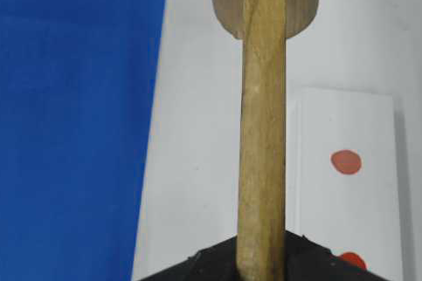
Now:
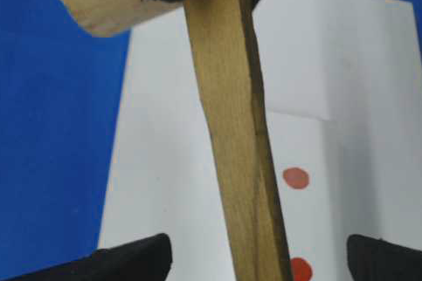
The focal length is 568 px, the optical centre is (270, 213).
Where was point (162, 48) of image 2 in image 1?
[199, 25]
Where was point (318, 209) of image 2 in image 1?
[371, 196]
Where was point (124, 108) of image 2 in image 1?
[161, 94]
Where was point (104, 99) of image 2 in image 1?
[140, 86]
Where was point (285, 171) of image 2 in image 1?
[334, 154]
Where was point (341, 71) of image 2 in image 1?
[397, 35]
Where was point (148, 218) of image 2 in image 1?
[187, 213]
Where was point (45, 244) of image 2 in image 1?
[83, 245]
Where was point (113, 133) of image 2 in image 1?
[150, 121]
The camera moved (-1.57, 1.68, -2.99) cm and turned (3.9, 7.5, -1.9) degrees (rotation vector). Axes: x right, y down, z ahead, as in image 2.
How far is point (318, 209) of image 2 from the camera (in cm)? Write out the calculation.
In image 1: (371, 196)
Lens distortion: small
Without the rotation = (371, 196) rotated by (-3.9, -7.5, 1.9) degrees = (295, 237)
Parallax in y = 237 - 209 = 28 px
Pixels from centre = 237 - 213 = 24 px
Depth = (focal length · move down - pixels from centre · move ahead) / parallax = (568 · 1.68 - 24 · (-2.99)) / 28 = (954.24 - (-71.76)) / 28 = 1026 / 28 = 36.6 cm
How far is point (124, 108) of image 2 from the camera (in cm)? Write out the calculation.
In image 1: (161, 94)
Lens distortion: small
Without the rotation = (161, 94) rotated by (-3.9, -7.5, 1.9) degrees = (87, 126)
Parallax in x = 87 - 124 = -37 px
Pixels from centre = 87 - 270 = -183 px
Depth = (focal length · move right - pixels from centre · move ahead) / parallax = (568 · (-1.57) - (-183) · (-2.99)) / (-37) = (-891.76 - 547.17) / (-37) = -1438.93 / (-37) = 38.9 cm
